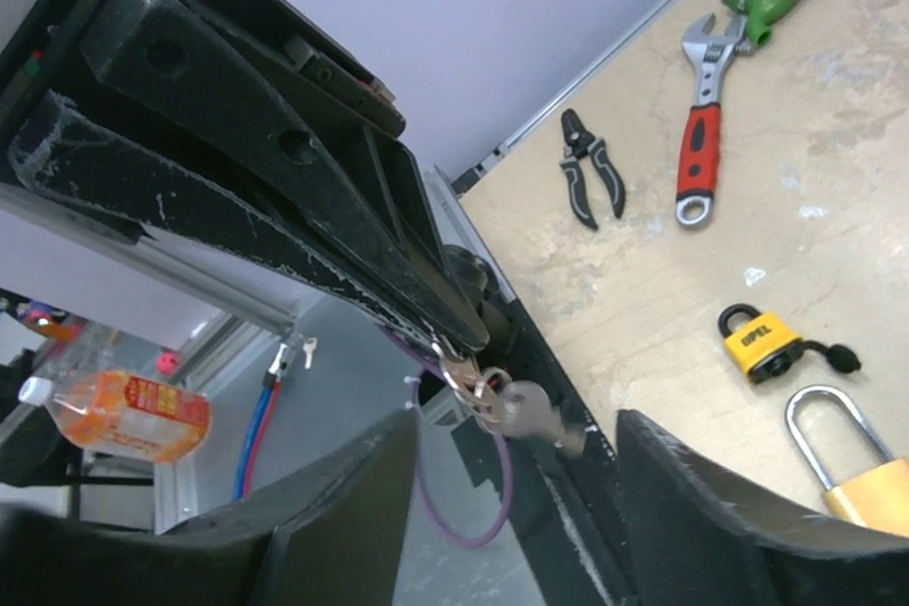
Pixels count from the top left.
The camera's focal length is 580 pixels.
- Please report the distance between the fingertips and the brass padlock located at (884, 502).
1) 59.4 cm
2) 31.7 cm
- 2
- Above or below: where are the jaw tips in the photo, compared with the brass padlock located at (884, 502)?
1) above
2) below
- 1
